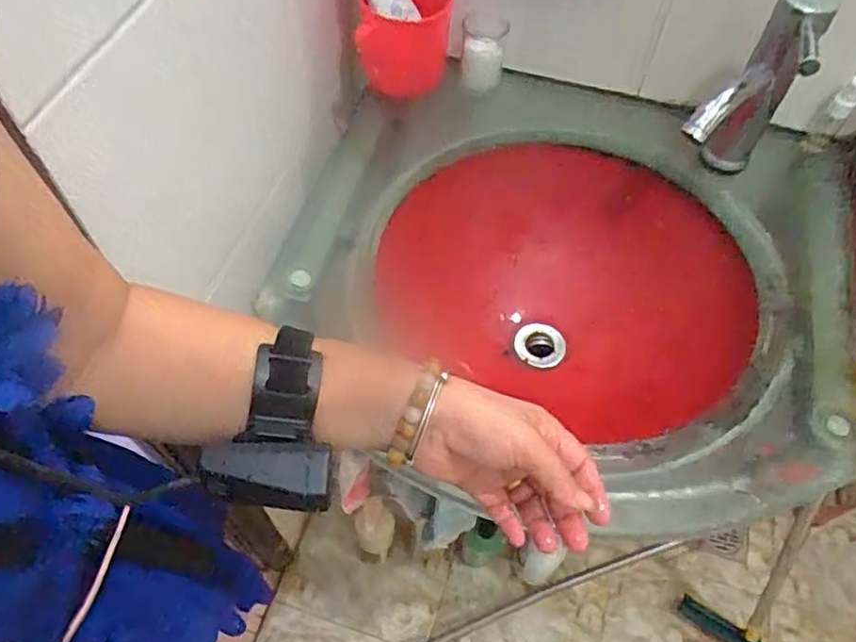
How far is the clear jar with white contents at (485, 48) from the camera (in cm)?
69.7
